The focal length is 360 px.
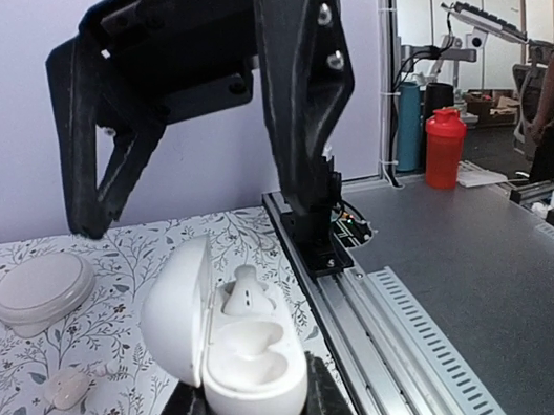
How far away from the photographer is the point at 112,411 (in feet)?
1.00

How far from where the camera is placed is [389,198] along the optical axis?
71.6cm

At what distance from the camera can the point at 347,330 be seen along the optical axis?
1.326 ft

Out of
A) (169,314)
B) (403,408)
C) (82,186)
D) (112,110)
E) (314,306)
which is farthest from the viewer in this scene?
(314,306)

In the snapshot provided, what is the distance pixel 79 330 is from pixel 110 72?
1.333ft

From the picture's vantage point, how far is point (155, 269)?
0.54m

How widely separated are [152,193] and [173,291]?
0.68 meters

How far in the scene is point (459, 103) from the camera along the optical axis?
0.78 meters

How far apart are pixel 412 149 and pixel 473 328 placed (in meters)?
0.52

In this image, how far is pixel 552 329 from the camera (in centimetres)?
34.3

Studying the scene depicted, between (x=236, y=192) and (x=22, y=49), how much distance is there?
54.3cm

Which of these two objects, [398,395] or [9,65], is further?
[9,65]

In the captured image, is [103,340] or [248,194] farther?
[248,194]

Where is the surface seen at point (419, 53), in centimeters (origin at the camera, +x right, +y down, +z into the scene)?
(31.4, -33.0, 69.0)

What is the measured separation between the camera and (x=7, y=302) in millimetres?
415

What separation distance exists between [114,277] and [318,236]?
332 millimetres

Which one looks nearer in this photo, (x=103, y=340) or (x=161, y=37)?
(x=161, y=37)

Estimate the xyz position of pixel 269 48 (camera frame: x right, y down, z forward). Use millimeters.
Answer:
(-2, -43, 90)

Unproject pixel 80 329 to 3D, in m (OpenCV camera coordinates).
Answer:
(-0.262, 0.168, 0.414)

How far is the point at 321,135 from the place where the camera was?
112mm

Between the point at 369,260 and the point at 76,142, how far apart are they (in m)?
0.48

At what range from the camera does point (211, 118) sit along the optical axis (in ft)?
2.24

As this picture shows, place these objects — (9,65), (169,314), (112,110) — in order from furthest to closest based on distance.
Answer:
(9,65) → (112,110) → (169,314)
